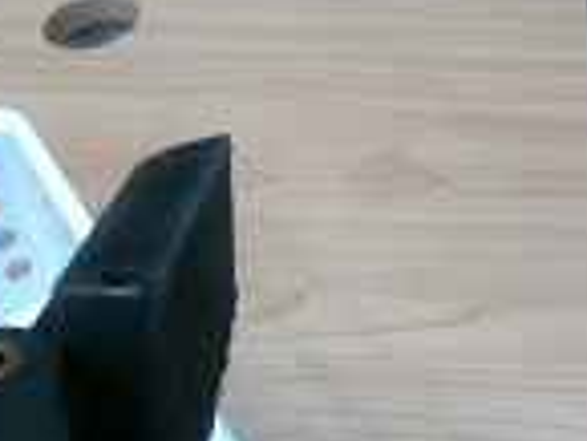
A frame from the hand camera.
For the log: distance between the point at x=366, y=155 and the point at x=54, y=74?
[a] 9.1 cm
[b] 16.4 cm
b
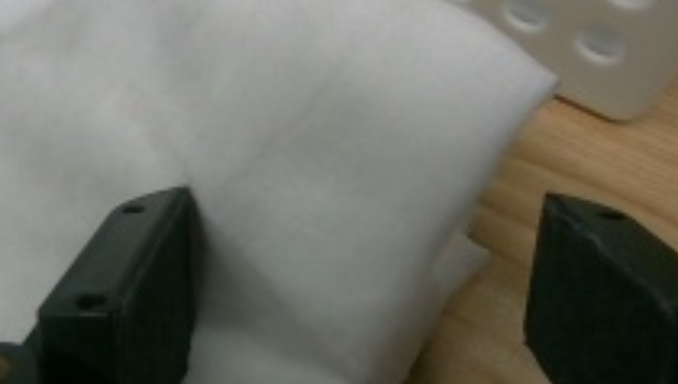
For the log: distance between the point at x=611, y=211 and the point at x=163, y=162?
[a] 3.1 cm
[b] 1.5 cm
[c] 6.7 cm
c
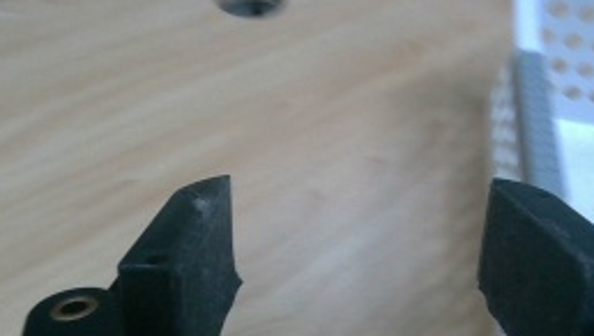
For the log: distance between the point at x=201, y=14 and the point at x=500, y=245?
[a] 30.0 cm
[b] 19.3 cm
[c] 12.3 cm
a
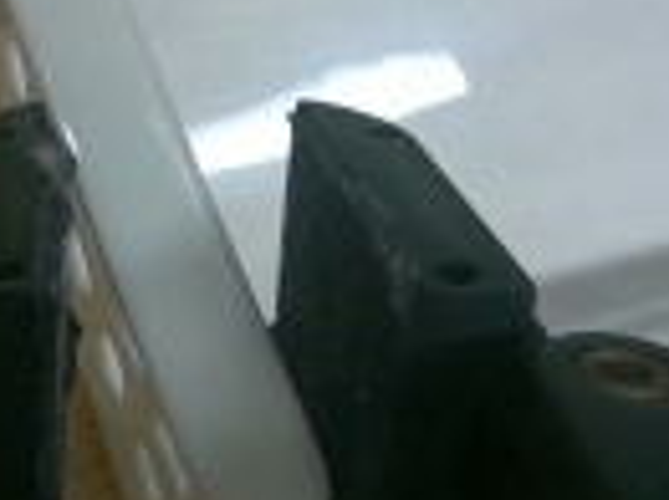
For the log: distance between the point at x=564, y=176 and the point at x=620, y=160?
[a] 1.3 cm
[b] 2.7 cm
a
